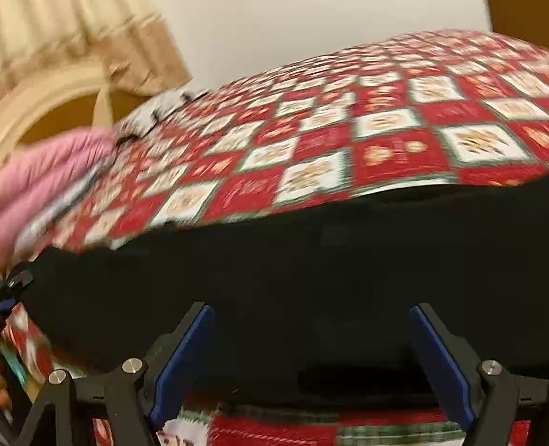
The range from the camera to point 358,361 is 4.9 inches.
In this photo, of point 92,233 and point 413,240, the one closer to the camera is point 413,240.
The actual distance between point 339,63 and point 413,240 is close to 33.9 inches.
Point 409,28 is more remote from the camera than point 269,76 by 21.3 inches.
When point 339,63 and point 117,235 are compared by distance to the camera, the closer is point 117,235.
As the crow flies, point 358,361 to point 92,233 is 18.4 inches.
